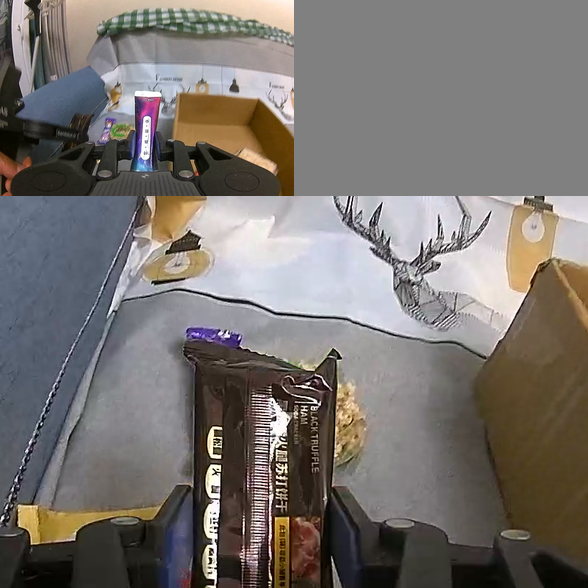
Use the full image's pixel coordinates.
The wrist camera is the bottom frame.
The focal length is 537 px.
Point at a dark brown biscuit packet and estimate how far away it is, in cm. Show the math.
Position in the image: (262, 487)
Edge pixels: (192, 489), (333, 489)
Size in the image = 333 - 192 = 141 px
True size: about 3.9 cm
Depth = focal length * true size / size in the image = 537 * 3.9 / 141 = 14.9 cm
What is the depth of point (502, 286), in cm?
54.6
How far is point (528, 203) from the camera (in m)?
0.540
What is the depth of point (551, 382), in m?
0.301
